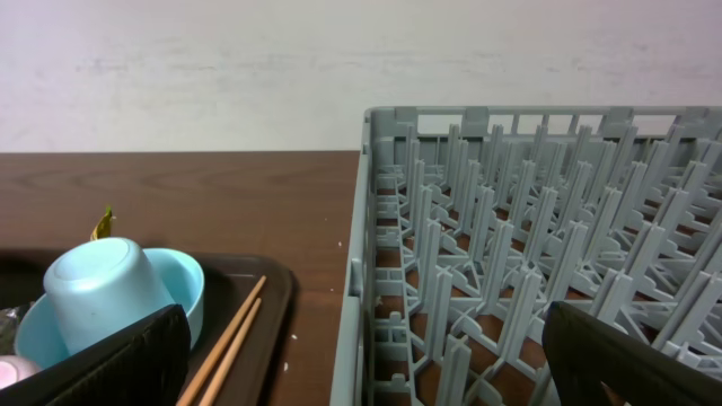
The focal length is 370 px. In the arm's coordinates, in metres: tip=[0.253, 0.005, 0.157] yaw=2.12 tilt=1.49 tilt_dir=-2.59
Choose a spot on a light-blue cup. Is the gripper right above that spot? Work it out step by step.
Light-blue cup: pixel (119, 305)
Going straight down, the gripper lands: below the picture
Offset right in the picture ≈ -0.159 m
Offset up in the picture ≈ 0.106 m
Picture right, in the arm's axes = (cos(yaw), sin(yaw)) = (cos(2.12), sin(2.12)) = (-0.522, 0.853)
Picture up, in the arm's axes = (-sin(yaw), cos(yaw)) = (-0.853, -0.522)
Move = offset right × picture right + offset up × picture up = -0.159 × (-0.522, 0.853) + 0.106 × (-0.853, -0.522) = (-0.007, -0.191) m
Target = tip + move = (0.253, 0.005) + (-0.007, -0.191) = (0.246, -0.186) m
Distance to move = √((-0.007)² + (-0.191)²) = 0.191 m
Lined up (within 0.02 m)? 0.191 ≥ 0.02, so no
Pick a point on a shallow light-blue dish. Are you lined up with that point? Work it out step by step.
Shallow light-blue dish: pixel (38, 338)
Going straight down, the gripper lands: below the picture
Offset right in the picture ≈ -0.224 m
Offset up in the picture ≈ 0.105 m
Picture right, in the arm's axes = (cos(yaw), sin(yaw)) = (cos(2.12), sin(2.12)) = (-0.522, 0.853)
Picture up, in the arm's axes = (-sin(yaw), cos(yaw)) = (-0.853, -0.522)
Move = offset right × picture right + offset up × picture up = -0.224 × (-0.522, 0.853) + 0.105 × (-0.853, -0.522) = (0.027, -0.246) m
Target = tip + move = (0.253, 0.005) + (0.027, -0.246) = (0.280, -0.241) m
Distance to move = √(0.027² + (-0.246)²) = 0.247 m
Lined up (within 0.02 m)? 0.247 ≥ 0.02, so no
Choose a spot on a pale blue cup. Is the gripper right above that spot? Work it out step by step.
Pale blue cup: pixel (176, 271)
Going straight down, the gripper lands: below the picture
Offset right in the picture ≈ -0.159 m
Offset up in the picture ≈ 0.173 m
Picture right, in the arm's axes = (cos(yaw), sin(yaw)) = (cos(2.12), sin(2.12)) = (-0.522, 0.853)
Picture up, in the arm's axes = (-sin(yaw), cos(yaw)) = (-0.853, -0.522)
Move = offset right × picture right + offset up × picture up = -0.159 × (-0.522, 0.853) + 0.173 × (-0.853, -0.522) = (-0.065, -0.226) m
Target = tip + move = (0.253, 0.005) + (-0.065, -0.226) = (0.188, -0.221) m
Distance to move = √((-0.065)² + (-0.226)²) = 0.235 m
Lined up (within 0.02 m)? 0.235 ≥ 0.02, so no
